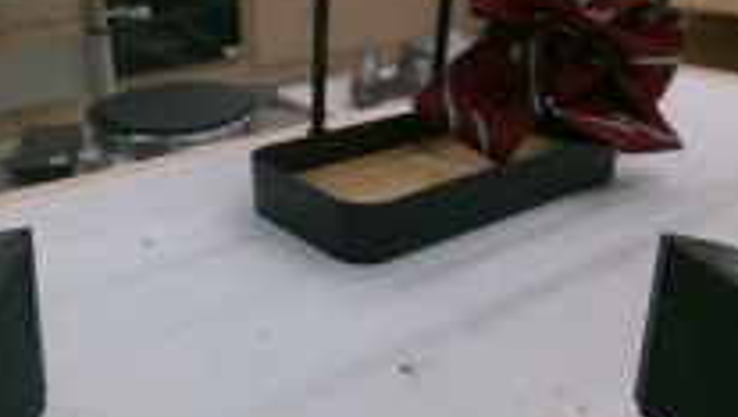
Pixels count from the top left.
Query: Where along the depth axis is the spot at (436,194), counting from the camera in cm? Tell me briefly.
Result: Looks like 36.2 centimetres.
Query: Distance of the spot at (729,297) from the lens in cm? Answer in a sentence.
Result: It's roughly 8.6 centimetres from the lens.
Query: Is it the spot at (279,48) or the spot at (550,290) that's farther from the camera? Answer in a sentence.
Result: That would be the spot at (279,48).
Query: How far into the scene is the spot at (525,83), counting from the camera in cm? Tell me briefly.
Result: Looks like 45.1 centimetres.
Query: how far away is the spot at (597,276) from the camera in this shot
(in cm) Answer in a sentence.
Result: The camera is 35.0 centimetres from the spot at (597,276).
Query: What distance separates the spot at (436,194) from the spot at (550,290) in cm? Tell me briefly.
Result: About 6.6 centimetres apart.
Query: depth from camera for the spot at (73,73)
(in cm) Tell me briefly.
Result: Maybe 196.0 centimetres.
